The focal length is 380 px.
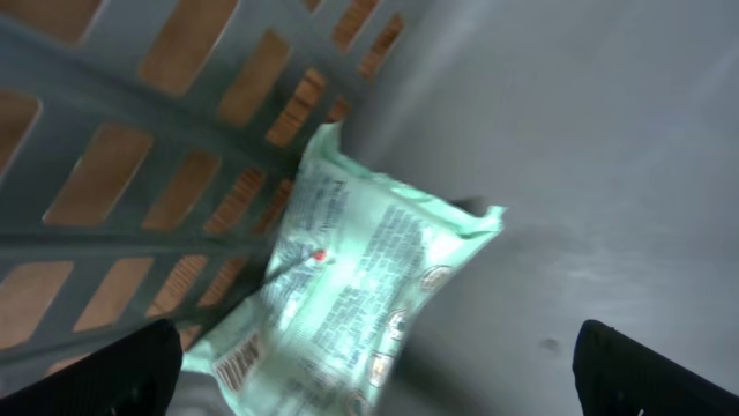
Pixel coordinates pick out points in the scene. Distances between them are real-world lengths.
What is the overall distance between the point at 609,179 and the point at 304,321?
0.413 feet

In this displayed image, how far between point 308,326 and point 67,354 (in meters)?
0.07

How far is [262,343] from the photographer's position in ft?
0.48

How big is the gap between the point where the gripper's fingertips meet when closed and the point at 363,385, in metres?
0.04

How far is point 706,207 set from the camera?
0.440 feet

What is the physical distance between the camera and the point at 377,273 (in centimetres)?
12.6

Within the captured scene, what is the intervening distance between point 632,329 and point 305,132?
0.459 ft

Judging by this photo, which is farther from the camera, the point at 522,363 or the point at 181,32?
the point at 522,363

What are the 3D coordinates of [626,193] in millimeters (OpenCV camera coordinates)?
(96, -6, 140)

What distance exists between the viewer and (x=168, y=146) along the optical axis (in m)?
0.09

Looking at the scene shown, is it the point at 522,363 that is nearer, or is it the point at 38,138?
the point at 38,138

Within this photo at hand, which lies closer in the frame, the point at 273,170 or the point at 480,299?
the point at 273,170

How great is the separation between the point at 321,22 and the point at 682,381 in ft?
0.36

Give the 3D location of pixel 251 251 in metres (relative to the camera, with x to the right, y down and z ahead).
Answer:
(-0.048, 0.016, 0.149)

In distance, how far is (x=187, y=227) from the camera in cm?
11.0

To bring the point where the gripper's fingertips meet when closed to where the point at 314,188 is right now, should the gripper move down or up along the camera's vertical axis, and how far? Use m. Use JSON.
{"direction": "up", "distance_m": 0.041}

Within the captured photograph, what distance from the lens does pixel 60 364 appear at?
103 mm

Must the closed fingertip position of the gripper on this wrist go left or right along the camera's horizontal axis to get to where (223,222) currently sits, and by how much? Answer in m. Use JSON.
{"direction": "left", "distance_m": 0.048}

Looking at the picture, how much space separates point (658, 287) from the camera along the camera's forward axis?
13.7 cm

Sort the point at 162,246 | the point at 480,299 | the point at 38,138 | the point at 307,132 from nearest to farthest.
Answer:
1. the point at 38,138
2. the point at 162,246
3. the point at 307,132
4. the point at 480,299

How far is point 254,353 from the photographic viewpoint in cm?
14.7

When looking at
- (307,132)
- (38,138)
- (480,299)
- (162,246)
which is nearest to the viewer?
(38,138)

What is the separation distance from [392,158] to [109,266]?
0.343 ft

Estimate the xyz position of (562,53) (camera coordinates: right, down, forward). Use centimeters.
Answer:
(7.4, -6.0, 14.4)

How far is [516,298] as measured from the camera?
0.483 ft

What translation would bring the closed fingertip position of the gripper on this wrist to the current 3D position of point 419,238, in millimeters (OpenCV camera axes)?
(17, -24, 25)

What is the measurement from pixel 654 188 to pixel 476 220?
7.2cm
